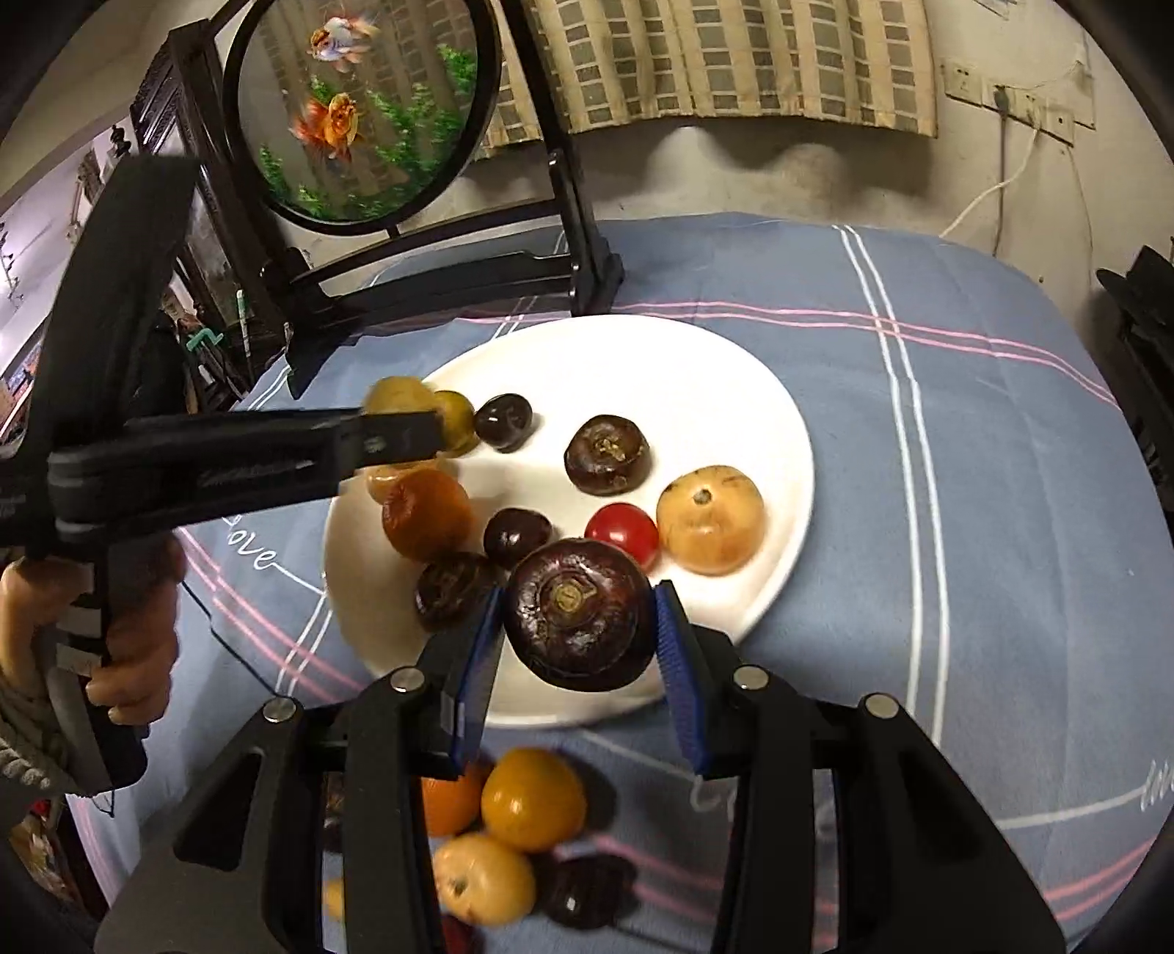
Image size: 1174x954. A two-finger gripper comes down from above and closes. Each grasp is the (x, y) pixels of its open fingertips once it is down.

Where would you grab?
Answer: [[550, 487], [668, 442]]

